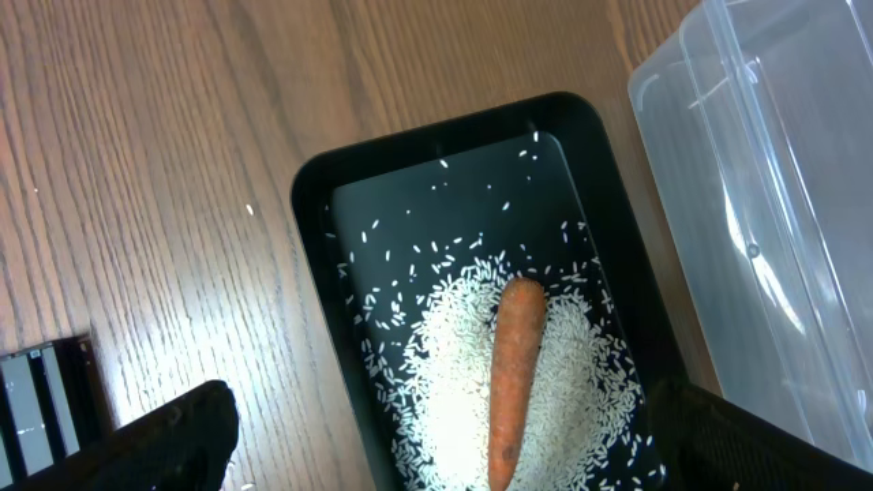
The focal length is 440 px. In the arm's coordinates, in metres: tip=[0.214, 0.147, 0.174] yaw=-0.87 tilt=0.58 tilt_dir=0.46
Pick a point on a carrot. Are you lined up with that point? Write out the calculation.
Carrot: at (523, 300)
Spot straight below the gripper: (392, 332)
Error right in the image ≈ 0.074 m
Error up in the image ≈ 0.021 m
Image right, in the arm's axes = (cos(yaw), sin(yaw)) = (cos(-0.87), sin(-0.87)) = (0.645, -0.764)
Image up, in the arm's axes = (-sin(yaw), cos(yaw)) = (0.764, 0.645)
Move = error right * image right + error up * image up = 0.074 * (0.645, -0.764) + 0.021 * (0.764, 0.645) = (0.064, -0.043) m
Target = tip + move = (0.214, 0.147) + (0.064, -0.043) = (0.278, 0.104) m
Length of the move = sqrt(0.064^2 + (-0.043)^2) = 0.077 m
Lined up (within 0.02 m)? 0.077 >= 0.02, so no
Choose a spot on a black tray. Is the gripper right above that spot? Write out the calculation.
Black tray: at (379, 177)
Spot straight below the gripper: (392, 332)
Error right in the image ≈ -0.010 m
Error up in the image ≈ 0.096 m
Image right, in the arm's axes = (cos(yaw), sin(yaw)) = (cos(-0.87), sin(-0.87)) = (0.645, -0.764)
Image up, in the arm's axes = (-sin(yaw), cos(yaw)) = (0.764, 0.645)
Move = error right * image right + error up * image up = -0.010 * (0.645, -0.764) + 0.096 * (0.764, 0.645) = (0.067, 0.070) m
Target = tip + move = (0.214, 0.147) + (0.067, 0.070) = (0.281, 0.217) m
Length of the move = sqrt(0.067^2 + 0.070^2) = 0.097 m
Lined up (within 0.02 m)? 0.097 >= 0.02, so no
